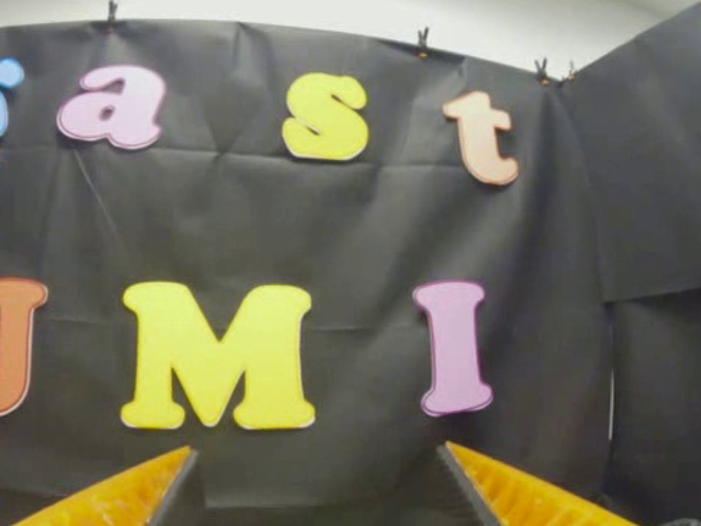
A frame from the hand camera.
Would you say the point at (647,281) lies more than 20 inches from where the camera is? Yes
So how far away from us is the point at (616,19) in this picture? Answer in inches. 80.2 inches
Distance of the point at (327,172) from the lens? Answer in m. 0.933 meters
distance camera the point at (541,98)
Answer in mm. 1156 millimeters
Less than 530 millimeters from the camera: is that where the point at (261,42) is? No
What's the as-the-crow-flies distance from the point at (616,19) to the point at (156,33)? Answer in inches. 101.5 inches
